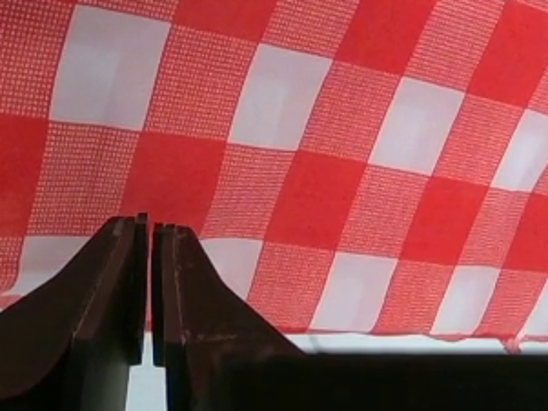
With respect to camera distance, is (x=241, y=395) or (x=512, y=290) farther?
(x=512, y=290)

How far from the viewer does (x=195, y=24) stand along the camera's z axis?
19.2 cm

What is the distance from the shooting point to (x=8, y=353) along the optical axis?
0.256 ft

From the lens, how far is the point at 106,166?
198 mm

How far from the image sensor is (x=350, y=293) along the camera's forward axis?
26.9 centimetres

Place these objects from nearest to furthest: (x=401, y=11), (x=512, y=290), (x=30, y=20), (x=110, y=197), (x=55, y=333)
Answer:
(x=55, y=333) < (x=30, y=20) < (x=110, y=197) < (x=401, y=11) < (x=512, y=290)

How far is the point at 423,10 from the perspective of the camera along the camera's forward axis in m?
0.227

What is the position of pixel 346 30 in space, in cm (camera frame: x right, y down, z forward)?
(2.2, -5.3, 21.8)

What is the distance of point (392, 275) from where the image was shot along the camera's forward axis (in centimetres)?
27.5

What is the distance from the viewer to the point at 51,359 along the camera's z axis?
3.03 inches

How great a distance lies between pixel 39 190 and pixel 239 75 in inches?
2.61

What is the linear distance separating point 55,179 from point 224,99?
0.180 ft

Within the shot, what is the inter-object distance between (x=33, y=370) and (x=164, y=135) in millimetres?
137

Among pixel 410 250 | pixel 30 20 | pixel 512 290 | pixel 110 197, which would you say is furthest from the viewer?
pixel 512 290

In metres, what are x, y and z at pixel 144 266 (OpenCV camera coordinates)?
(-0.025, 0.012, 0.137)

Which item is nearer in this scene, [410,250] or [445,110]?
[445,110]

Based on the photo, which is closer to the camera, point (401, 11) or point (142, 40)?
point (142, 40)

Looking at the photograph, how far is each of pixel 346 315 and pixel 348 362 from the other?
0.240 m

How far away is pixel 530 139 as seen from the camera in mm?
278

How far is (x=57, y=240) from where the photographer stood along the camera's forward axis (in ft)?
0.646

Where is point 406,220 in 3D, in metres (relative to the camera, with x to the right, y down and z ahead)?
(0.047, 0.005, 0.268)

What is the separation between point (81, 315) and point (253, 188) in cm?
13.9

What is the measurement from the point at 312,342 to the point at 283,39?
0.399ft
